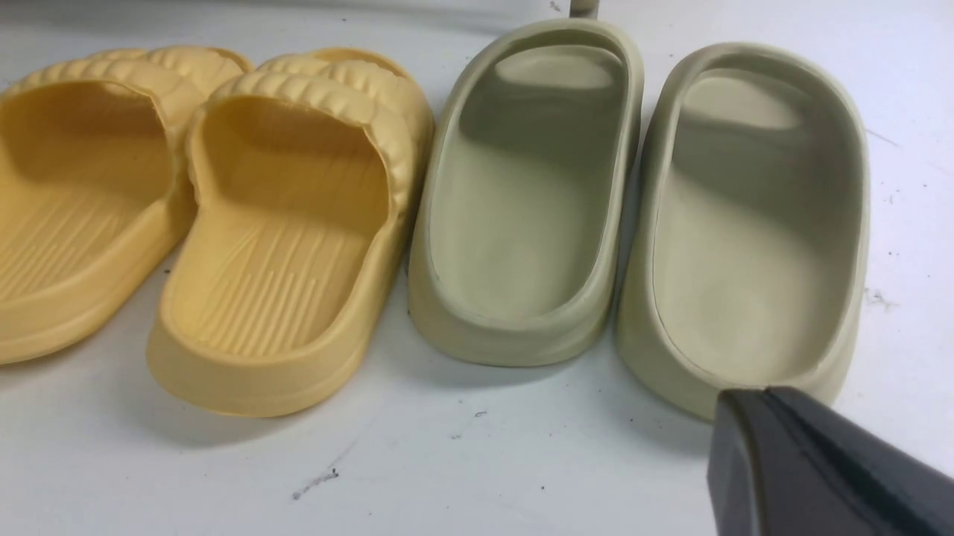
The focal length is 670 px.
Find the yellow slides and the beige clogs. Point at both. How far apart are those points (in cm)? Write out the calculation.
Yellow slides: at (276, 246), depth ≈ 30.3 cm
Beige clogs: at (745, 223), depth ≈ 30.4 cm
Difference across the image ≈ 21.0 cm
Depth difference = 30.4 - 30.3 = 0.1 cm
Distance = sqrt(difference across the image^2 + depth difference^2) = sqrt(21.0^2 + 0.1^2) = 21.0 cm
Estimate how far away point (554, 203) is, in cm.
31.9
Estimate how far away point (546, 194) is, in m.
0.32
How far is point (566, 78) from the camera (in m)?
0.35
